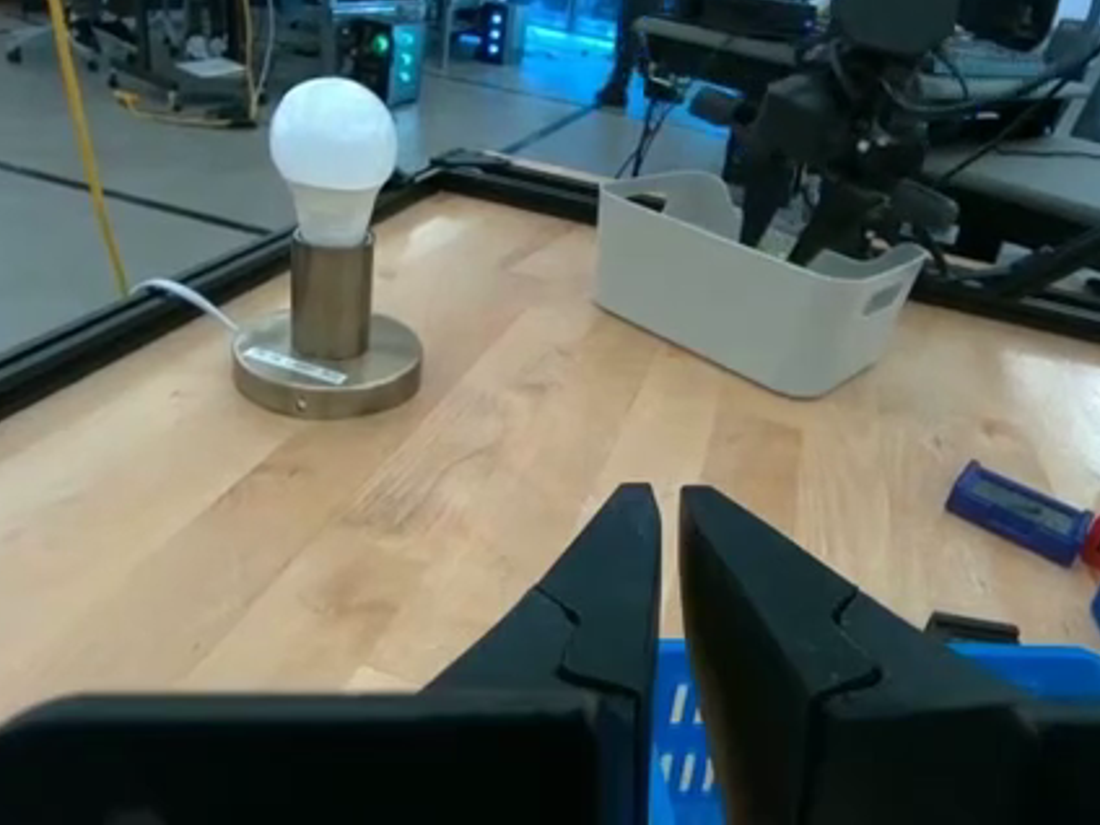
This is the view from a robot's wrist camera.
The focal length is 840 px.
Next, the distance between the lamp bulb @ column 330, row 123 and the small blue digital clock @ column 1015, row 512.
It's about 37.5 cm.

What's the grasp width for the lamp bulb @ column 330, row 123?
The lamp bulb @ column 330, row 123: about 5.6 cm.

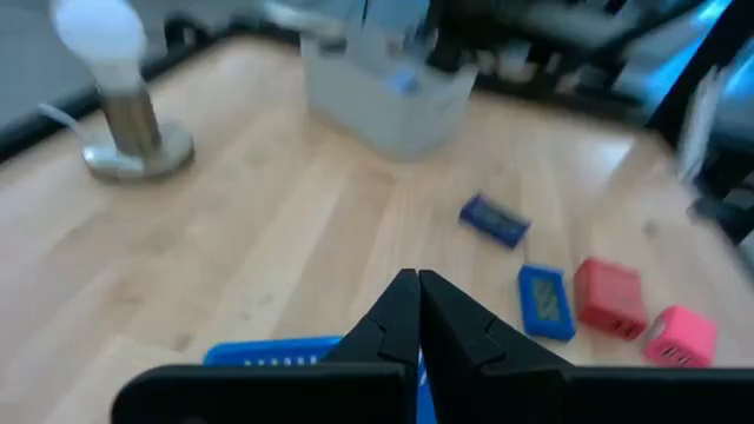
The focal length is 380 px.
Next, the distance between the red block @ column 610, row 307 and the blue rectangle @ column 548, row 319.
It's about 5.0 cm.

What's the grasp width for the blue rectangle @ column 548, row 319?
The blue rectangle @ column 548, row 319: about 3.7 cm.

